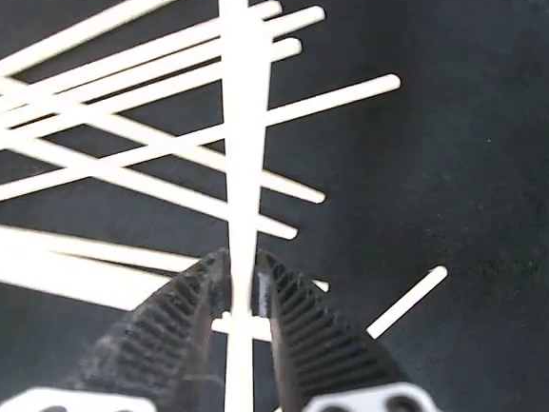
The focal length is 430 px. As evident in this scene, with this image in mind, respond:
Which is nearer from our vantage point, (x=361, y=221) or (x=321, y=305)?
(x=321, y=305)

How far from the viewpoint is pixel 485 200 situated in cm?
20.0

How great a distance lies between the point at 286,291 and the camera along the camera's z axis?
0.115 metres

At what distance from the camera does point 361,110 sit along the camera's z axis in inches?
7.37

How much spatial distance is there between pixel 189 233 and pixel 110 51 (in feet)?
0.266

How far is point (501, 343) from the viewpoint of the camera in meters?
0.215

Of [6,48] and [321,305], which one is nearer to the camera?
[321,305]

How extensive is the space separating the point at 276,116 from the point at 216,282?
8.8 cm

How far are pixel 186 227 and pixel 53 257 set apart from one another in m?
0.058

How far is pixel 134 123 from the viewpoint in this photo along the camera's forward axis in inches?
7.05

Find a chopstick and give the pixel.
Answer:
(243, 128)

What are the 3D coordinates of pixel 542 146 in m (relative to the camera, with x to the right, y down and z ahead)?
(0.120, -0.027, 0.198)

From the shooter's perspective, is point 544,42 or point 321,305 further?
point 544,42

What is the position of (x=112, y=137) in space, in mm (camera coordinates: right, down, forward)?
(-68, -29, 180)

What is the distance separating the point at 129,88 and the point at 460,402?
0.215m

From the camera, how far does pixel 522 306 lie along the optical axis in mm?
212

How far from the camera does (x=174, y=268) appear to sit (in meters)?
0.190

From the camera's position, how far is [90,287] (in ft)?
0.622
